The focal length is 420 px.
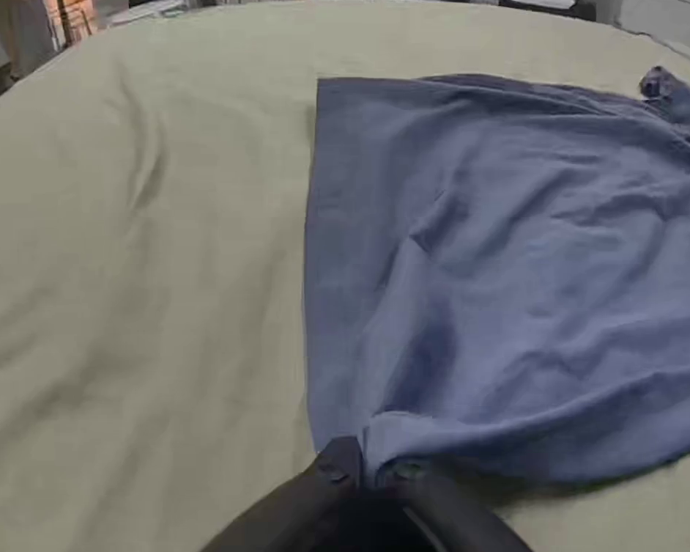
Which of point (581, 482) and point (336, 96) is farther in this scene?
point (336, 96)

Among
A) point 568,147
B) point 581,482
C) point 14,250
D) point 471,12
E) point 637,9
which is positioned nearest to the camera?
point 581,482

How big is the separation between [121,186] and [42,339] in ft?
0.501

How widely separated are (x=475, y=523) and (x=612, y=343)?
0.155m

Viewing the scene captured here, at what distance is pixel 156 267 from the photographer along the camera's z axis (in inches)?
9.46

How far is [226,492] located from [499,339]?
14.2 centimetres

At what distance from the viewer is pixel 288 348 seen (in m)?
0.199

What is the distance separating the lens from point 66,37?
205.3 cm

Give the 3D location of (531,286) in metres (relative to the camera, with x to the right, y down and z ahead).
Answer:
(0.103, 0.006, 0.215)

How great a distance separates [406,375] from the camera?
0.158 meters

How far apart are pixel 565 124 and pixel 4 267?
49.9 cm

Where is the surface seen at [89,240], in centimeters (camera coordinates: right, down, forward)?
(-18.1, -2.4, 26.0)

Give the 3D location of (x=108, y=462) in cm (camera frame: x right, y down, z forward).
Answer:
(-10.6, 8.4, 15.6)

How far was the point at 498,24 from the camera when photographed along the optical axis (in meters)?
0.724

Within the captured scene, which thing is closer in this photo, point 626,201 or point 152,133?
point 626,201

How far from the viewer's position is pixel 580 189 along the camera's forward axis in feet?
0.918

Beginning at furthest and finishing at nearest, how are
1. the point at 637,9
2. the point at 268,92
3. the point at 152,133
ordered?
1. the point at 637,9
2. the point at 268,92
3. the point at 152,133

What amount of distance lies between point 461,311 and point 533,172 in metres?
0.151

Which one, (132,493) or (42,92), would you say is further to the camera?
(42,92)

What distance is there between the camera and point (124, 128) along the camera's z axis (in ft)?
1.283

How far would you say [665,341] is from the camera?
182mm

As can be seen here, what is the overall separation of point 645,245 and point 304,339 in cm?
22.8

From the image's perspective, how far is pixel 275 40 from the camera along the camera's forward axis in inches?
23.95
